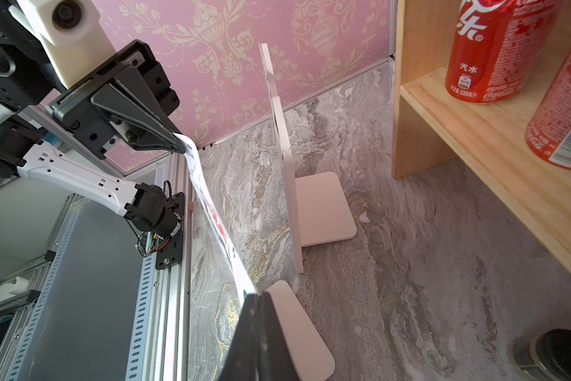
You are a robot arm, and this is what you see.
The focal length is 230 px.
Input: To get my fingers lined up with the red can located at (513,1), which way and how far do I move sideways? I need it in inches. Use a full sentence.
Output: The sideways correction needed to align the end effector with the red can located at (513,1) is 7.7 inches right.
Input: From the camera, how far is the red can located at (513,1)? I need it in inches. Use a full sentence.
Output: The red can located at (513,1) has a depth from the camera of 7.1 inches.
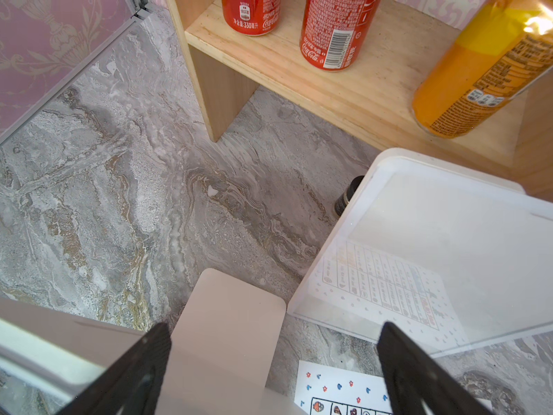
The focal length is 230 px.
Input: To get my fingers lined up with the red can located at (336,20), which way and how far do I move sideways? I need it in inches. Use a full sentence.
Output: The sideways correction needed to align the end effector with the red can located at (336,20) is 2.2 inches right.
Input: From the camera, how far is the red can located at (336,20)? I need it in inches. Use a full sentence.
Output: The red can located at (336,20) has a depth from the camera of 8.0 inches.
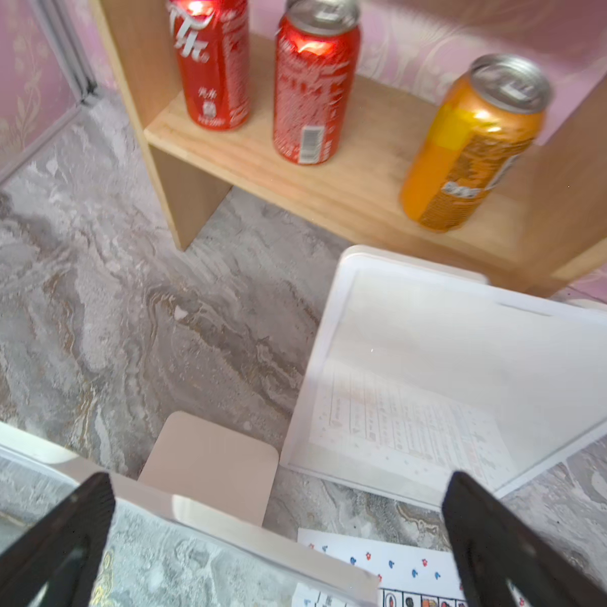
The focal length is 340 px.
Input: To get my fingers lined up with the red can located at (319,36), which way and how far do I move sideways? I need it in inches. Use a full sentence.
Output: The sideways correction needed to align the end effector with the red can located at (319,36) is 1.1 inches right.
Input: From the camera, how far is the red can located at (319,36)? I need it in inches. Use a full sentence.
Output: The red can located at (319,36) has a depth from the camera of 9.2 inches.
